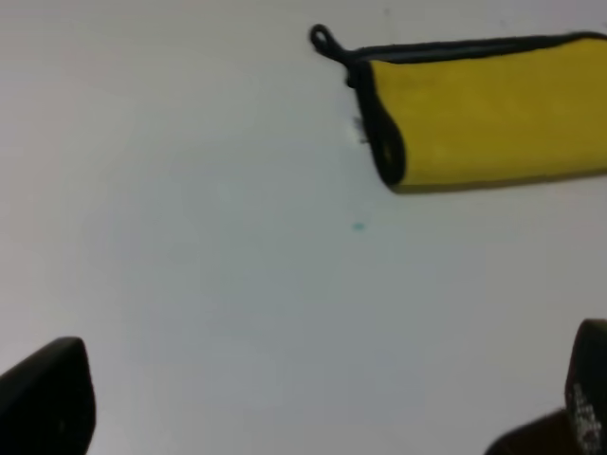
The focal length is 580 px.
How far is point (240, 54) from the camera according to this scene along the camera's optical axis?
50.0cm

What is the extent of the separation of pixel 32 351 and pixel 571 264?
1.186 ft

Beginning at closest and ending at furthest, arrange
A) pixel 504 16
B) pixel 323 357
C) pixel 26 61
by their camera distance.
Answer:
pixel 323 357
pixel 26 61
pixel 504 16

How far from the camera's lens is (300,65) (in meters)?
0.501

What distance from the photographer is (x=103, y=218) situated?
393 millimetres

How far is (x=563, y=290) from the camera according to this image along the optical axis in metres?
0.405

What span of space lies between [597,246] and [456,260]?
0.108m

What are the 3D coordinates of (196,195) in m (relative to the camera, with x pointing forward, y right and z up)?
(0.413, -0.076, 0.021)

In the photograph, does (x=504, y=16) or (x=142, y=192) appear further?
(x=504, y=16)

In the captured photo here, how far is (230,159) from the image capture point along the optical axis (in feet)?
1.428

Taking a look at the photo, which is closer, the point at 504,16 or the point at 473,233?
the point at 473,233

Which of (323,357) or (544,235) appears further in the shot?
(544,235)

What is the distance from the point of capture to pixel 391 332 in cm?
37.4

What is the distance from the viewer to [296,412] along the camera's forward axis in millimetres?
337

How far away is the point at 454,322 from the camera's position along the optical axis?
1.258ft

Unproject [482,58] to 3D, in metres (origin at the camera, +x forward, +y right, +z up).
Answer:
(0.517, 0.160, 0.148)

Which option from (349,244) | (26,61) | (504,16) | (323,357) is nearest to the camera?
(323,357)

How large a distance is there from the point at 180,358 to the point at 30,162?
0.184m

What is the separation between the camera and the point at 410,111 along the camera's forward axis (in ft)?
1.493

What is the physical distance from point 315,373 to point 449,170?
7.19 inches

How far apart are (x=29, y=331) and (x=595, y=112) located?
1.473ft

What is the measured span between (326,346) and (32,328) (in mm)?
177

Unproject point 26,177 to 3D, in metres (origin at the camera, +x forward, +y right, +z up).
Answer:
(0.404, -0.192, 0.033)
